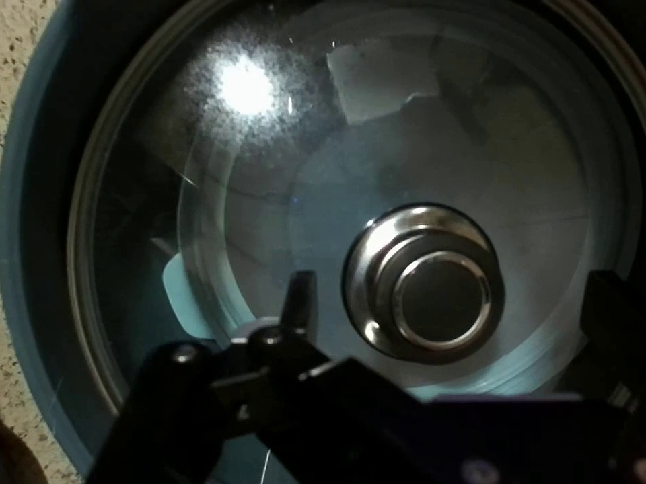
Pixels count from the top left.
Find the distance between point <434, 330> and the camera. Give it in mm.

168mm

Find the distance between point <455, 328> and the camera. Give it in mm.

168mm

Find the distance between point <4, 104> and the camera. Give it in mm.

285mm

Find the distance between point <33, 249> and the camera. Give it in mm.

188mm

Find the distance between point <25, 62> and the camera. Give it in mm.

279mm

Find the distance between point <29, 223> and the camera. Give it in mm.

185mm

